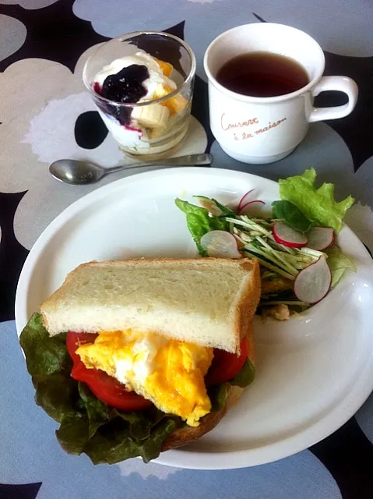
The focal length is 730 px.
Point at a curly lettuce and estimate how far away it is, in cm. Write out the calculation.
Location: (92, 412)
Edges: (29, 372), (171, 433)
Size in the image = √((171 − 29)² + (433 − 372)²) = 155 px
True size ≈ 8.6 cm
Distance from the camera = focal length × true size ÷ size in the image = 730 × 8.6 ÷ 155 = 40.5 cm
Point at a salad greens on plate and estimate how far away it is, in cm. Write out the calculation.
Location: (278, 240)
Edges: (175, 203), (353, 263)
Size in the image = √((353 − 175)² + (263 − 203)²) = 188 px
True size ≈ 11.9 cm
Distance from the camera = focal length × true size ÷ size in the image = 730 × 11.9 ÷ 188 = 46.2 cm
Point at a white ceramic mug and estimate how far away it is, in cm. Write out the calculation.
Location: (271, 113)
Edges: (232, 157), (307, 35)
Size in the image = √((307 − 232)² + (157 − 35)²) = 143 px
True size ≈ 9.3 cm
Distance from the camera = focal length × true size ÷ size in the image = 730 × 9.3 ÷ 143 = 47.5 cm
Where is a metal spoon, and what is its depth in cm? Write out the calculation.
Location: (97, 173)
Edges: (52, 173), (211, 159)
Size in the image = √((211 − 52)² + (173 − 159)²) = 160 px
True size ≈ 11.3 cm
Distance from the camera = focal length × true size ÷ size in the image = 730 × 11.3 ÷ 160 = 51.6 cm
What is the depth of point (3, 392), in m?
0.434
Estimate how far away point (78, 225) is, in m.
0.488
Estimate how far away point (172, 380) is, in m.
0.387
